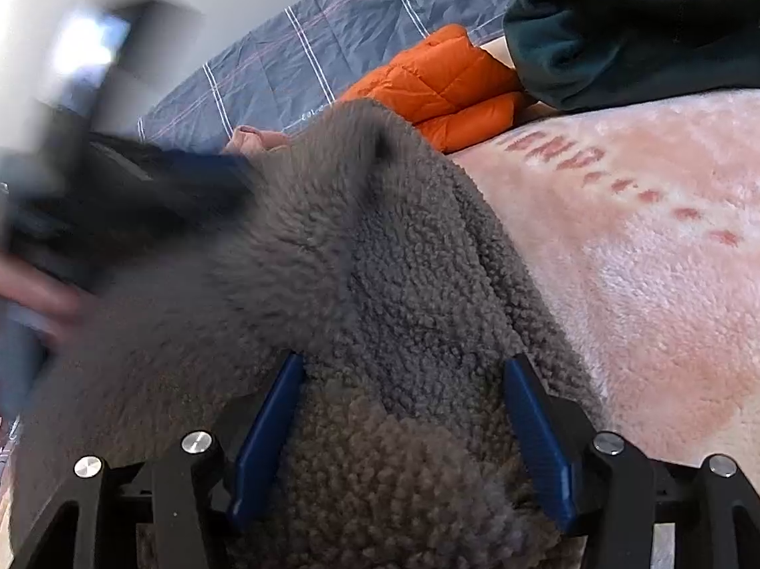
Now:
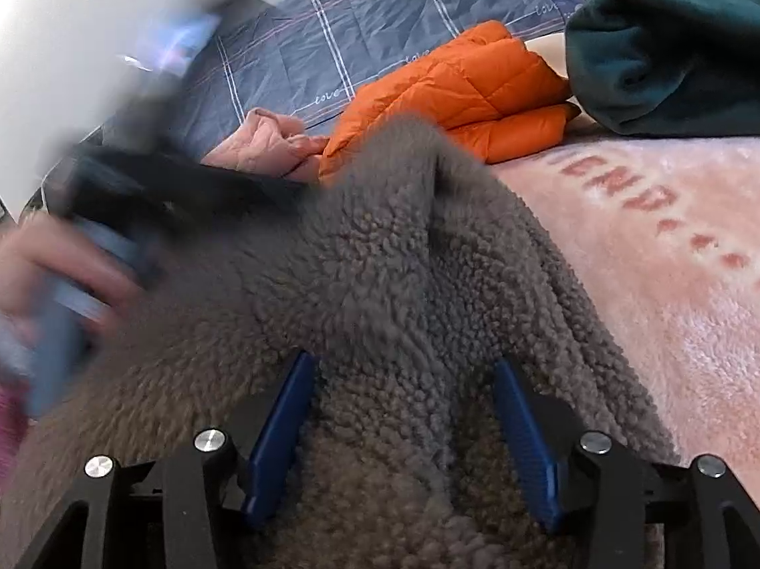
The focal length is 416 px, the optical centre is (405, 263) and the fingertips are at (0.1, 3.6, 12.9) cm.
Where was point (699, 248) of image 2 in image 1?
[618, 190]
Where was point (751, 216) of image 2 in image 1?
[671, 156]
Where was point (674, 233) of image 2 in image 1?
[598, 182]
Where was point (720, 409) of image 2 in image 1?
[638, 325]
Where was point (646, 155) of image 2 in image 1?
[583, 123]
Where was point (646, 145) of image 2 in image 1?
[585, 116]
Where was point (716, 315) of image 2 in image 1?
[633, 244]
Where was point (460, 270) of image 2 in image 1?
[389, 218]
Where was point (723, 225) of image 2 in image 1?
[643, 168]
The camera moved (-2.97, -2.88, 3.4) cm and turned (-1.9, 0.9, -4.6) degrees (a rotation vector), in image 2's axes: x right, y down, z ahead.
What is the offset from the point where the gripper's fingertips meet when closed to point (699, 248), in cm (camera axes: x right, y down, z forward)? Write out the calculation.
Same point in image 1: (618, 190)
Lens distortion: too large to triangulate
Estimated depth ≈ 16.9 cm
Right of the camera ≈ 14.7 cm
Down from the camera ≈ -0.8 cm
From the fingertips = (right, down, depth) − fingertips = (14.7, -0.8, 16.9) − (0.1, 3.6, 12.9) = (14.6, -4.4, 4.0) cm
Between the fingers? no
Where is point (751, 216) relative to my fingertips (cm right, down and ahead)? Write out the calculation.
Same point in image 1: (671, 156)
Lens distortion: too large to triangulate
Estimated depth ≈ 16.3 cm
Right of the camera ≈ 18.5 cm
Down from the camera ≈ -2.5 cm
From the fingertips = (right, down, depth) − fingertips = (18.5, -2.5, 16.3) − (0.1, 3.6, 12.9) = (18.4, -6.1, 3.4) cm
Between the fingers? no
